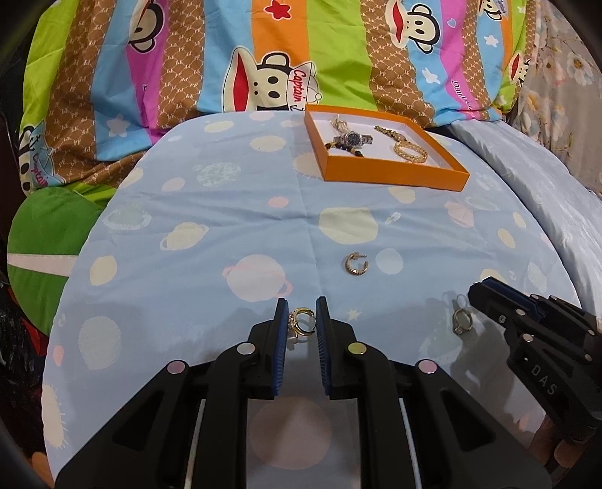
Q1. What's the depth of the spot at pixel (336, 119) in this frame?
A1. 358 mm

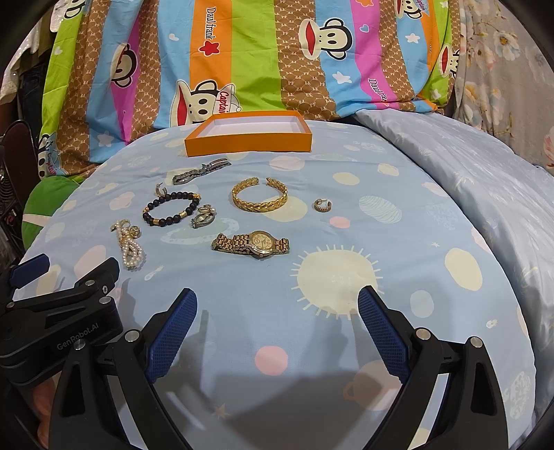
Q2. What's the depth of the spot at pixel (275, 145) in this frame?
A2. 317 mm

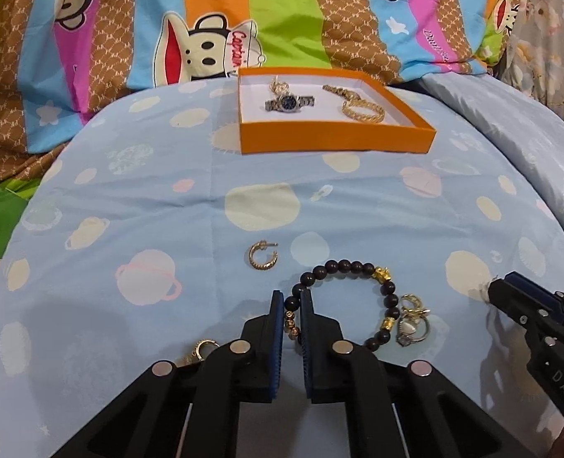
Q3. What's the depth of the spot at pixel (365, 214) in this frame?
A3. 182 mm

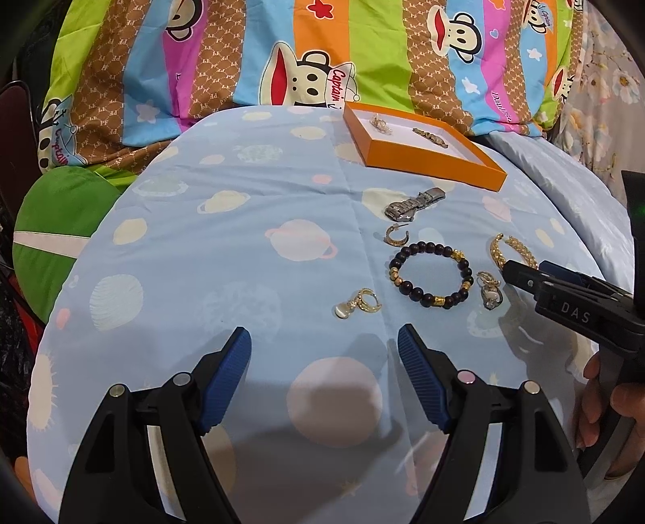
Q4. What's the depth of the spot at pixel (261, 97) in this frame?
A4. 418 mm

